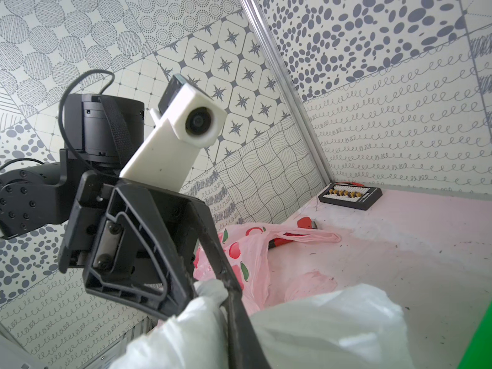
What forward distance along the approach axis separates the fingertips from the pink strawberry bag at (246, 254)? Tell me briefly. It's 269mm.
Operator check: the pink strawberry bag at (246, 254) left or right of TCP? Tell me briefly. Right for the pink strawberry bag at (246, 254).
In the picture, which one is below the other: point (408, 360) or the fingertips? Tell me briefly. Point (408, 360) appears below the fingertips in the picture.
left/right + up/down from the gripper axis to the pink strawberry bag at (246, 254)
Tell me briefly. The gripper should go 61mm to the right and 229mm down.
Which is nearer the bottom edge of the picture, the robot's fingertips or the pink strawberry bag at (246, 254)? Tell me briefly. The robot's fingertips are closer to the bottom edge than the pink strawberry bag at (246, 254).
